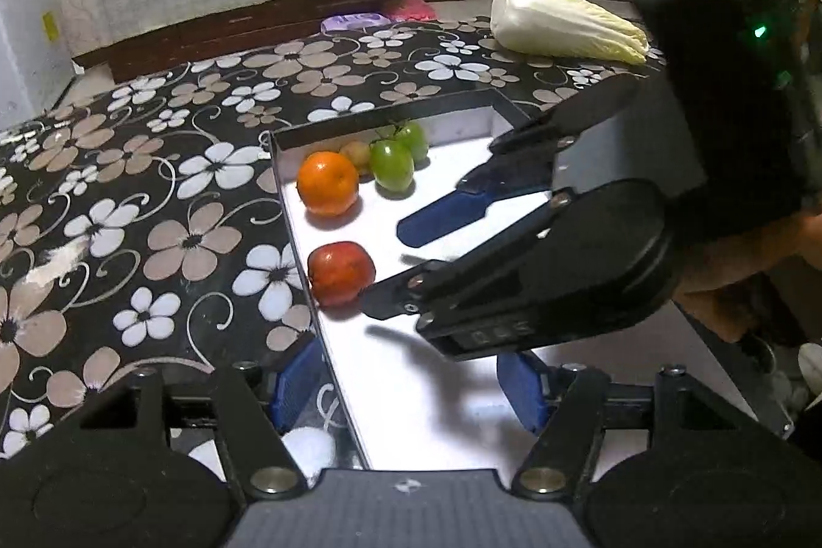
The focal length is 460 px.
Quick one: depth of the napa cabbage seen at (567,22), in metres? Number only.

0.444

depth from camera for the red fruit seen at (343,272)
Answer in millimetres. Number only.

222

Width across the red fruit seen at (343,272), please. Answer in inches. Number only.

1.3

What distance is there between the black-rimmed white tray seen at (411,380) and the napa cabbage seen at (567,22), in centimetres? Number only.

42.4

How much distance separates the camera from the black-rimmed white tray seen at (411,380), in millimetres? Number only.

209

